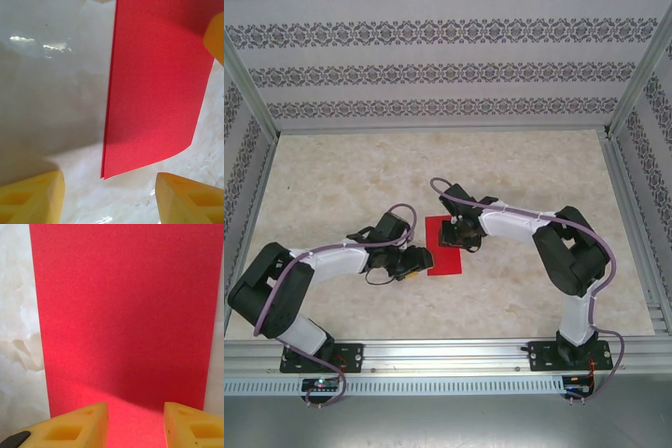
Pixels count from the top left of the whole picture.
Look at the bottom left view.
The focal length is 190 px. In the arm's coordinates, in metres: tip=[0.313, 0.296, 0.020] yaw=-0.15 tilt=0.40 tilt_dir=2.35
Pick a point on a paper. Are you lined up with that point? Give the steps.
Paper: pixel (126, 306)
Going straight down, the gripper lands at: (143, 400)
Offset right in the image ≈ -0.008 m
Offset up in the image ≈ 0.049 m
Image right, in the arm's axes = (cos(yaw), sin(yaw)) = (cos(-0.15), sin(-0.15)) = (0.989, -0.149)
Image up, in the arm's axes = (-sin(yaw), cos(yaw)) = (0.149, 0.989)
Move = offset right × image right + offset up × image up = -0.008 × (0.989, -0.149) + 0.049 × (0.149, 0.989) = (-0.001, 0.050) m
New position = tip + move = (0.313, 0.296) + (-0.001, 0.050) = (0.312, 0.346) m
Distance to move = √((-0.001)² + 0.050²) = 0.050 m
Lined up (within 0.02 m)? 0.050 ≥ 0.02, so no
